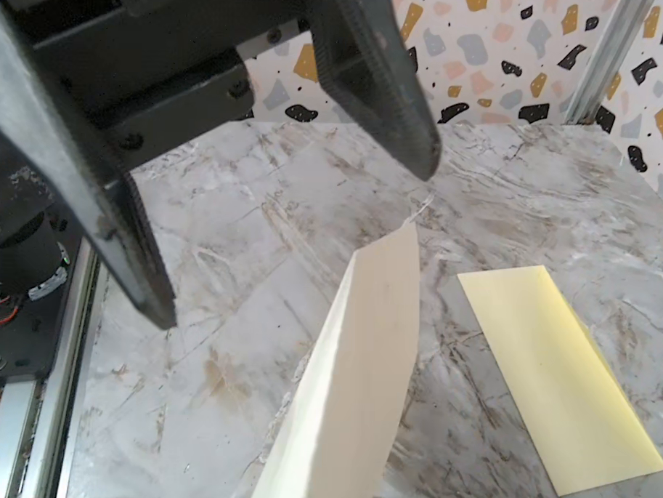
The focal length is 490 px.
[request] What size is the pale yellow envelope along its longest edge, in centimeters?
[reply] 21.6 cm
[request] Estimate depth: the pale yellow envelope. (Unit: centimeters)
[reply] 46.5 cm
